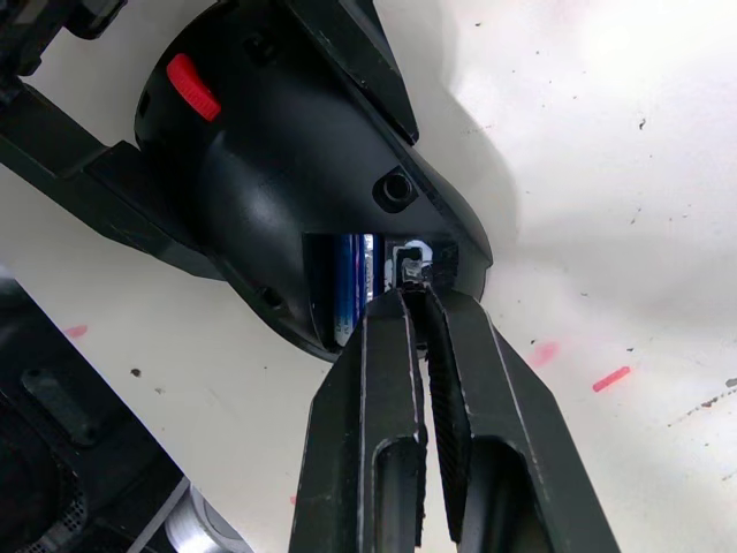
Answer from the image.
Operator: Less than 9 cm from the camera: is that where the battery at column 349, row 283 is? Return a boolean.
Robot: false
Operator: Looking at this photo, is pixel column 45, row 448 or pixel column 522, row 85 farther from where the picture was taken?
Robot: pixel column 45, row 448
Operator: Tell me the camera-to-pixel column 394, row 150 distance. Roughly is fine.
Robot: 10 cm
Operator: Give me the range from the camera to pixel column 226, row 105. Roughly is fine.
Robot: 11 cm
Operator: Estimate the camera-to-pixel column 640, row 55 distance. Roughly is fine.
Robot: 12 cm
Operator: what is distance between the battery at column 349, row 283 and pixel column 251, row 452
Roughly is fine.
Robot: 10 cm
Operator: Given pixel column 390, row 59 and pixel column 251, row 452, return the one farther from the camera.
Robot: pixel column 251, row 452
